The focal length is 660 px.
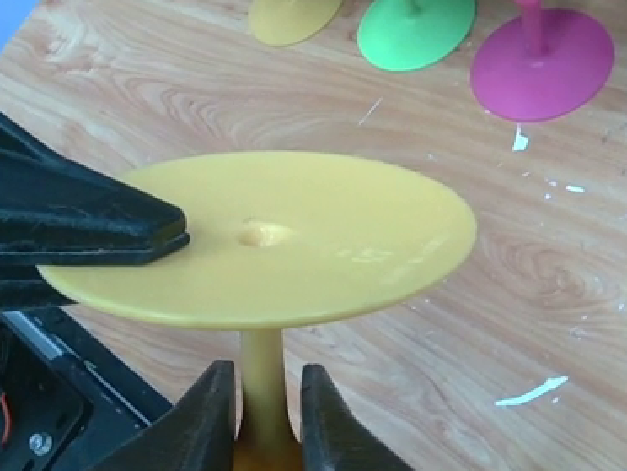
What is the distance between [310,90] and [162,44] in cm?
15.2

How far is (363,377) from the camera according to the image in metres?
0.334

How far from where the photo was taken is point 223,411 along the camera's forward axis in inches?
4.43

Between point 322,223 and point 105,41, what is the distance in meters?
0.502

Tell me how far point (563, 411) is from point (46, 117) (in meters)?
0.451

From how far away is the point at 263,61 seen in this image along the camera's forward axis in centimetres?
46.6

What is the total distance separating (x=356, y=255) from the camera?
0.320ft

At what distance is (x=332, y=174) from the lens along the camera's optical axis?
131 mm

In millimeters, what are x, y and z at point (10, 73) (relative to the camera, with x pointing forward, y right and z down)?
(591, -270, -144)

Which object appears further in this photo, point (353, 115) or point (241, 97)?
point (241, 97)

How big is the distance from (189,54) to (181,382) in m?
0.254

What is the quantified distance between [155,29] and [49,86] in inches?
4.19

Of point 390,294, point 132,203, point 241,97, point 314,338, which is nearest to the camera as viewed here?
point 390,294

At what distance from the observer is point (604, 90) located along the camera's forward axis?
0.355 metres

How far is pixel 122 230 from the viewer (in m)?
0.099

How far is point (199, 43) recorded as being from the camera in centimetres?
50.3

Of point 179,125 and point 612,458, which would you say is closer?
point 612,458

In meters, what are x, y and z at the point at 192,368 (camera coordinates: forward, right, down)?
(0.377, -0.070, 0.078)

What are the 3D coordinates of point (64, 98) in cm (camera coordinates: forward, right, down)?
(54.1, -20.3, -11.1)

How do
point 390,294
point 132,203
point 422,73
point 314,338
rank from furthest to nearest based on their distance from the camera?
point 422,73
point 314,338
point 132,203
point 390,294

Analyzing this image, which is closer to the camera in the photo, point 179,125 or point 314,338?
point 314,338

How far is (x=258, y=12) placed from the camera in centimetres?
48.6

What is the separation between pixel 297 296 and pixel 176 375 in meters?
0.312
